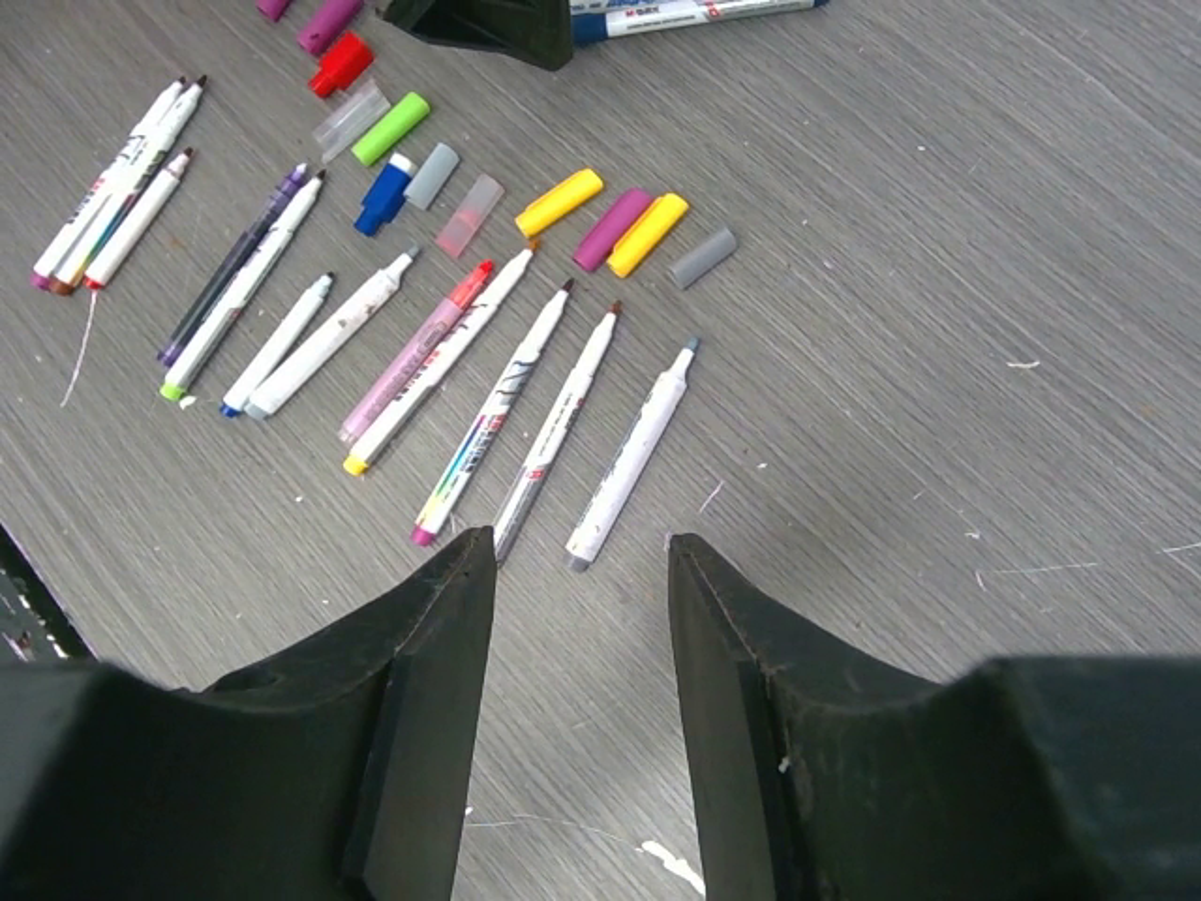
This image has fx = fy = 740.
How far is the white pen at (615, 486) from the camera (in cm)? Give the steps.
Real span ≈ 11.0 cm
Edges: (572, 567), (696, 340)
Span in the image = √((696 - 572)² + (567 - 340)²) = 259 px
Distance = focal length · real span / span in the image = 740 · 11.0 / 259 = 31.4 cm
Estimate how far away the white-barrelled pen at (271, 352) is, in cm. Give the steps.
Real span ≈ 8.4 cm
Edges: (224, 415), (332, 273)
Span in the image = √((332 - 224)² + (415 - 273)²) = 178 px
Distance = focal length · real span / span in the image = 740 · 8.4 / 178 = 34.9 cm
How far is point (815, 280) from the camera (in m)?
0.315
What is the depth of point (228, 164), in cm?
37.3
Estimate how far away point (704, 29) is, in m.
0.337
